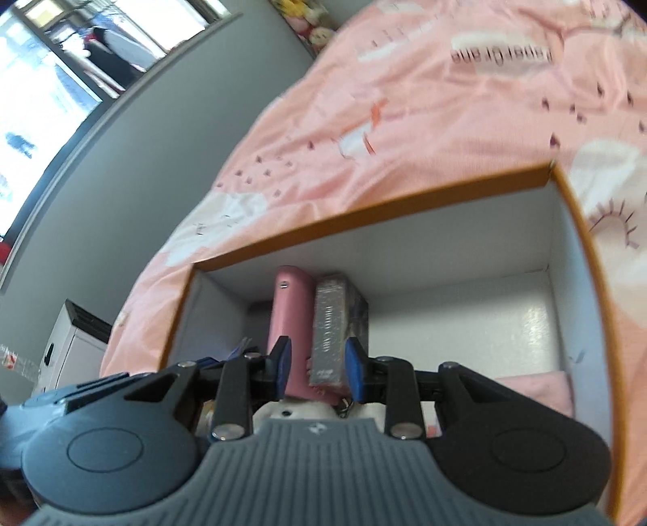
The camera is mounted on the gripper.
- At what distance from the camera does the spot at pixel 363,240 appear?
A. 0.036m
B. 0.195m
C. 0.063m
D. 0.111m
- B
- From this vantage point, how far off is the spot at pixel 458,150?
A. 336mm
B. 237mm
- B
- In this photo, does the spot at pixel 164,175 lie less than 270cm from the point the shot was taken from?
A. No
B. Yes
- B
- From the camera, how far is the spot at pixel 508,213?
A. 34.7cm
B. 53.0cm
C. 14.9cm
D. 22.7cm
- C
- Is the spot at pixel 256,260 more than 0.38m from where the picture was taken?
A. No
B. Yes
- A
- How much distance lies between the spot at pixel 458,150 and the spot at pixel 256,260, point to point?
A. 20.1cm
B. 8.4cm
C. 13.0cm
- A
